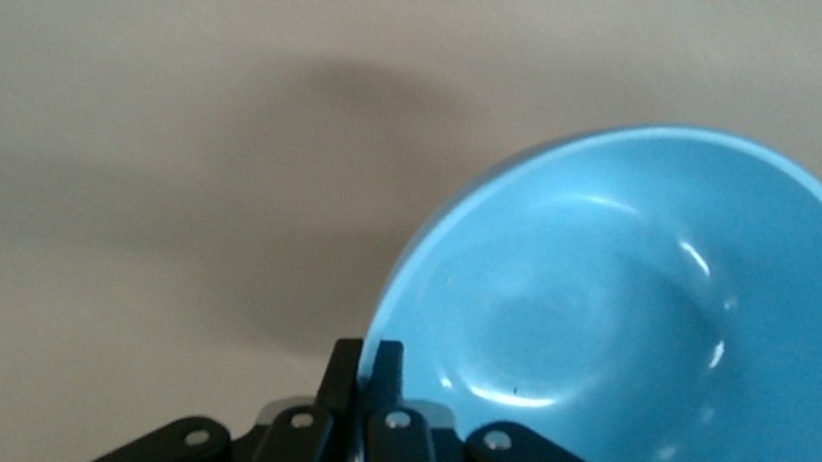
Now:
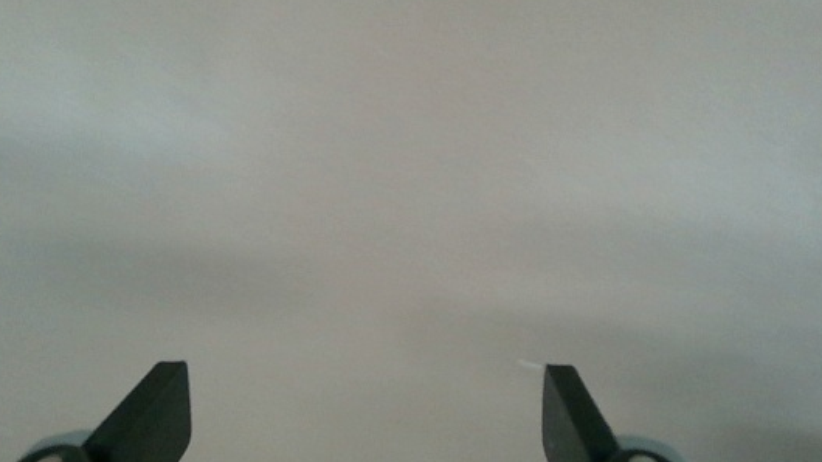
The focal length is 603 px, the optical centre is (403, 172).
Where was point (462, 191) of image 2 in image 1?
out of view
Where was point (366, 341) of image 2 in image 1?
[362, 184]
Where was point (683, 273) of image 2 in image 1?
[801, 99]
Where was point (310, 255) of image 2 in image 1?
[278, 53]
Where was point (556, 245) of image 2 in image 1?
[642, 53]
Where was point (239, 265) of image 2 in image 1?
[163, 67]
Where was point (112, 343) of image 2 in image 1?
out of view
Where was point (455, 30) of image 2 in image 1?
out of view
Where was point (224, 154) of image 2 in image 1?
out of view
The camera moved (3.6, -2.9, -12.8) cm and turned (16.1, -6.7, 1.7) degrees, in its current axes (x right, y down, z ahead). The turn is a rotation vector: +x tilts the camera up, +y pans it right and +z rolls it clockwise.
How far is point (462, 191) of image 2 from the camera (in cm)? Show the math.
In image 1: out of view, so can't triangulate
Estimated depth ≈ 37.6 cm
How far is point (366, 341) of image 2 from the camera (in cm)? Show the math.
In image 1: (362, 184)
Lens distortion: small
Without the rotation = (362, 184) rotated by (-16.1, 6.7, -1.7) degrees = (436, 359)
Disparity in x = 436 − 366 = 70 px
Pixels from centre = 436 − 403 = 33 px
Depth = (focal length × move right − pixels from centre × move ahead) / disparity = (603 × 3.6 − 33 × (-12.8)) / 70 = (2170.8 − (-422.4)) / 70 = 2593.2 / 70 = 37.0 cm
